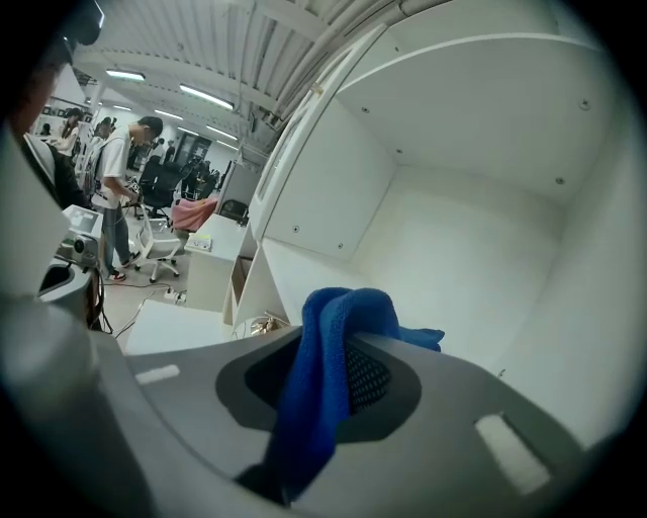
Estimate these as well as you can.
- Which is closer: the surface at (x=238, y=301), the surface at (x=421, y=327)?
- the surface at (x=421, y=327)
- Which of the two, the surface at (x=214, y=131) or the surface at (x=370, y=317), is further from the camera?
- the surface at (x=214, y=131)
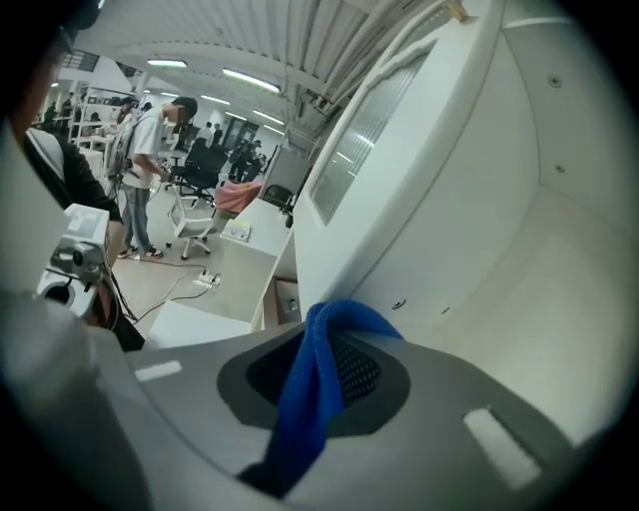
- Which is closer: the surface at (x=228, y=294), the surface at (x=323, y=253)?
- the surface at (x=323, y=253)
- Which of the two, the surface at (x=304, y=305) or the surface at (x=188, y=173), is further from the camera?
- the surface at (x=188, y=173)
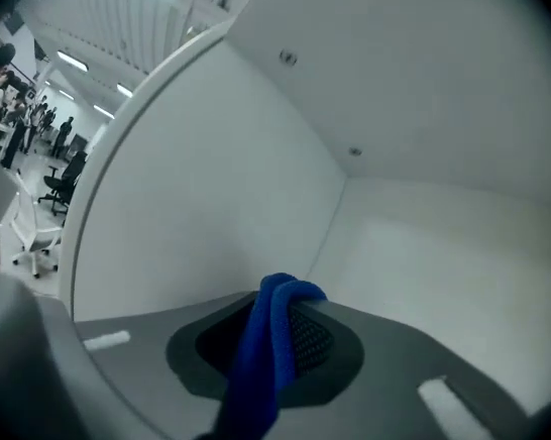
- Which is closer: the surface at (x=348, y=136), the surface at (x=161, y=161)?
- the surface at (x=161, y=161)
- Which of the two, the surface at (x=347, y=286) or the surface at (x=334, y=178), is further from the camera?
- the surface at (x=334, y=178)
